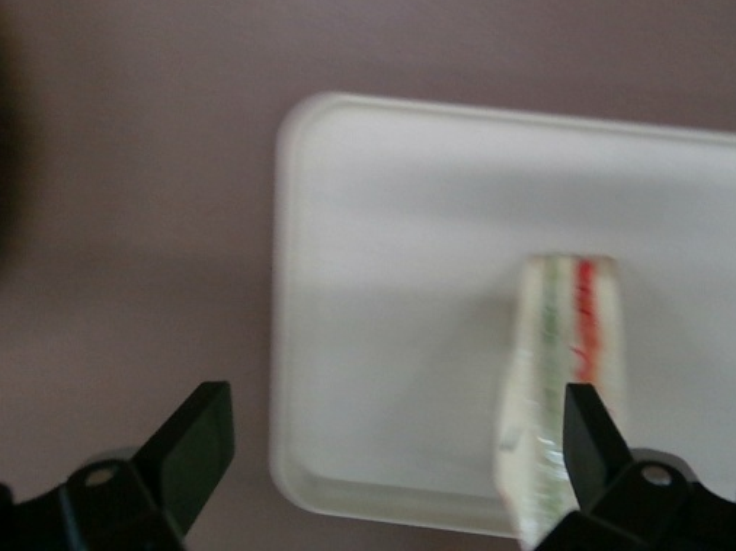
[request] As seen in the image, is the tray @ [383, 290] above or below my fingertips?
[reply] above
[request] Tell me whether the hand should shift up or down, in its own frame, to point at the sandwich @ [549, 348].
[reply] down
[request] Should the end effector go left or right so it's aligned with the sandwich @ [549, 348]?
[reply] right
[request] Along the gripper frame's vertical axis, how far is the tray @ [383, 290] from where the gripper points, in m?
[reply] down: 0.023 meters
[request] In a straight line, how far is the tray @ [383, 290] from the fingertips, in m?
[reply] 0.170 meters
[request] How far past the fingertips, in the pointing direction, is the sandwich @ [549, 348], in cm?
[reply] 12.5 centimeters
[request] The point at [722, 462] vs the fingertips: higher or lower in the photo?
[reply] lower
